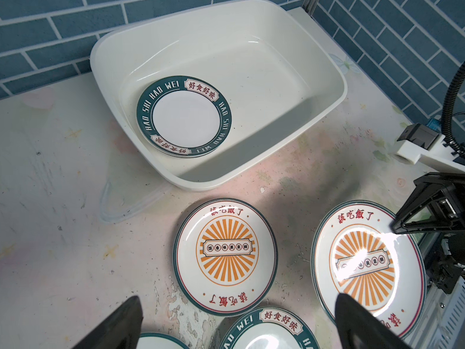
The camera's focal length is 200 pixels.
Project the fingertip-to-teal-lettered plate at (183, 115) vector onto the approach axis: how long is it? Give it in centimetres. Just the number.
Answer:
35.2
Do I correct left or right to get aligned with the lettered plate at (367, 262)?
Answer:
right
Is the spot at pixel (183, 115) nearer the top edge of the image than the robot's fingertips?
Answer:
yes
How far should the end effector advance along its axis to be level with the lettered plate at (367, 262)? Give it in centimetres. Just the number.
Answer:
14.7
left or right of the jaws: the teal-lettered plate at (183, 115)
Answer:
left
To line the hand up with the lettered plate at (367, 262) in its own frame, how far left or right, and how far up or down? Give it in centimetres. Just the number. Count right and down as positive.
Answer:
(18.9, 14.0)
